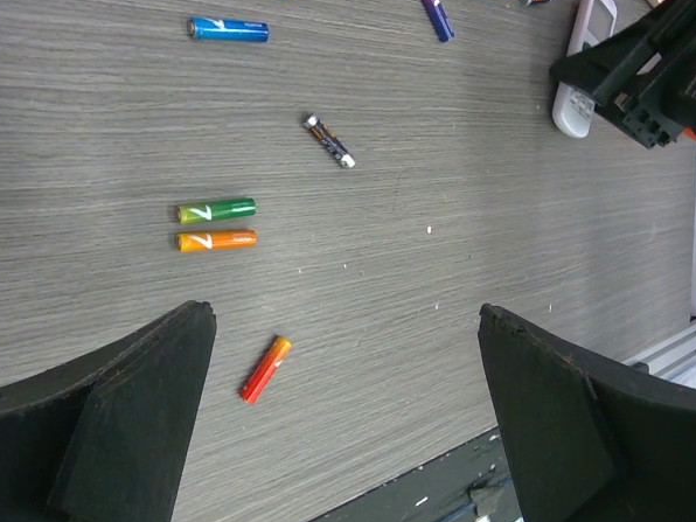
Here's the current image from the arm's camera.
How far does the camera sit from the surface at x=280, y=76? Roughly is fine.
11 in

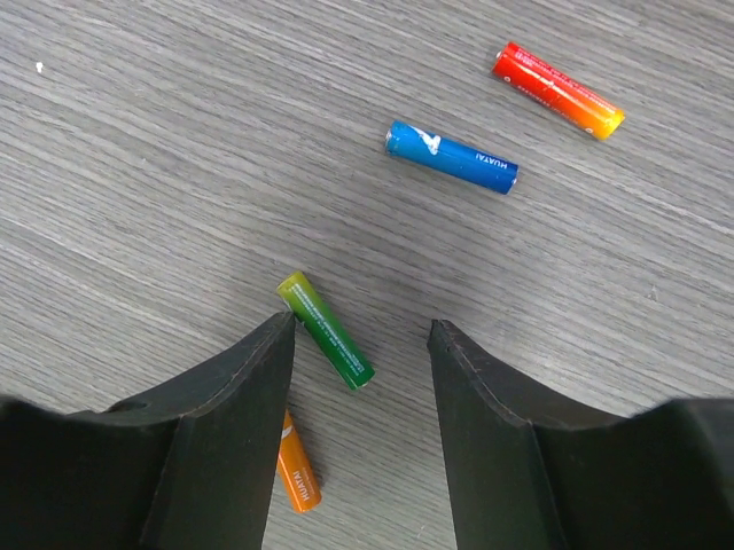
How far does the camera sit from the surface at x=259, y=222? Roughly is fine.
6 in

